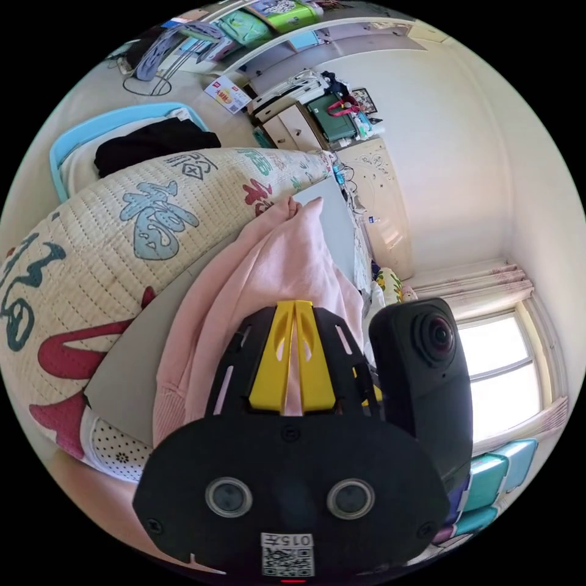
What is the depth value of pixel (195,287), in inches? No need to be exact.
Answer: Roughly 5 in
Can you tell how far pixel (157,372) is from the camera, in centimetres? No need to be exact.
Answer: Roughly 10 cm
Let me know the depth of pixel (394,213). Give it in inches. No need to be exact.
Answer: Roughly 72 in
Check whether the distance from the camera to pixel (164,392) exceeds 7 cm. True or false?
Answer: True
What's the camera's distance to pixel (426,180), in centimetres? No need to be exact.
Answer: Roughly 141 cm
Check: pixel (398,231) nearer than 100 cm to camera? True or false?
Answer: False
